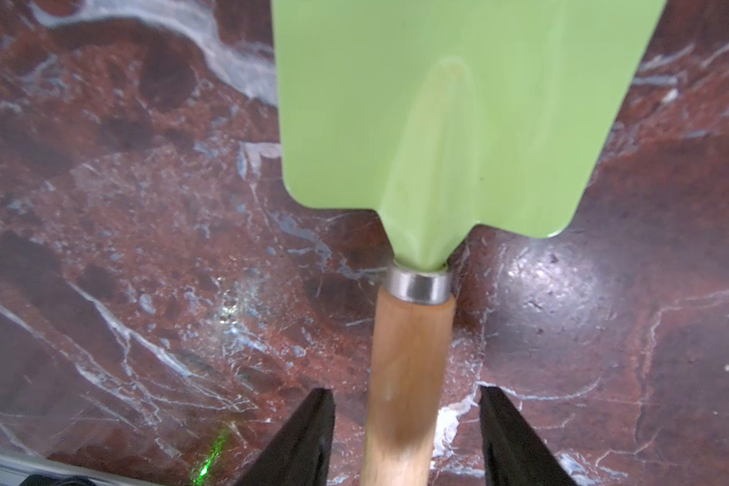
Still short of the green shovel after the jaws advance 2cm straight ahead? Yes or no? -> No.
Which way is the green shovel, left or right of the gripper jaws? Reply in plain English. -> Aligning the TCP with the green shovel requires a shift to the right.
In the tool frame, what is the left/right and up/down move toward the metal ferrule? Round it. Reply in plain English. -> The end effector points straight at the metal ferrule after shifting 0cm to the right and 5cm up.
